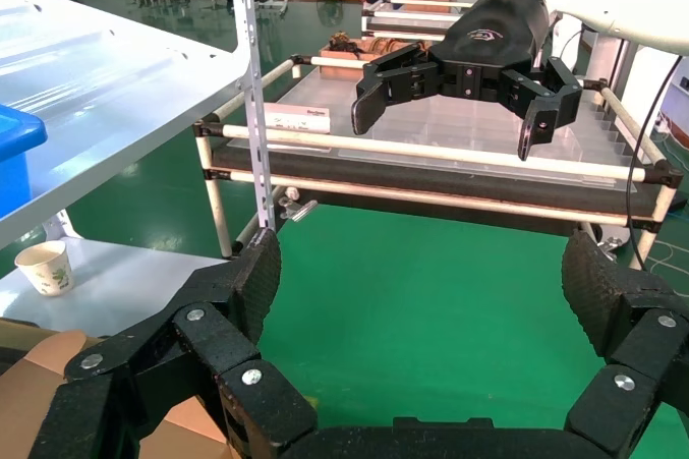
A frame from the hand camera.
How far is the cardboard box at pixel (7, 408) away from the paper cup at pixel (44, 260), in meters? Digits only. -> 0.480
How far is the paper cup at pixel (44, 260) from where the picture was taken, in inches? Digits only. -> 30.7
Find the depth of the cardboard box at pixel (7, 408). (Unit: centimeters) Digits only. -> 39.9
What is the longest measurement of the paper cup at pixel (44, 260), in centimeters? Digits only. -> 9.4
